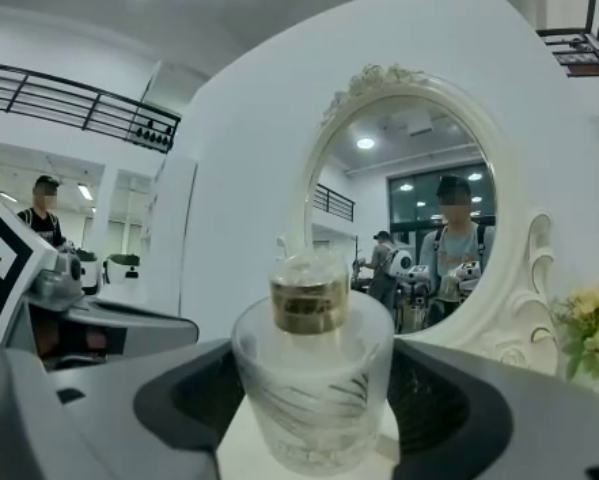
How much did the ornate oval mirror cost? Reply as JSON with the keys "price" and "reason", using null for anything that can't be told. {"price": null, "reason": "The photo doesn't show what the mirror cost."}
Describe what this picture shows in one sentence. A clear glass vessel with a gold-banded top sits between dark gripper jaws in front of an ornate white oval mirror, in a bright white room where people and robotic equipment can be seen.
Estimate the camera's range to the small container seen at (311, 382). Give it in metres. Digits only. 0.05
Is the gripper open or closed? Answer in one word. Open
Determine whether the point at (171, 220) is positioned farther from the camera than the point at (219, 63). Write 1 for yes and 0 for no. 0
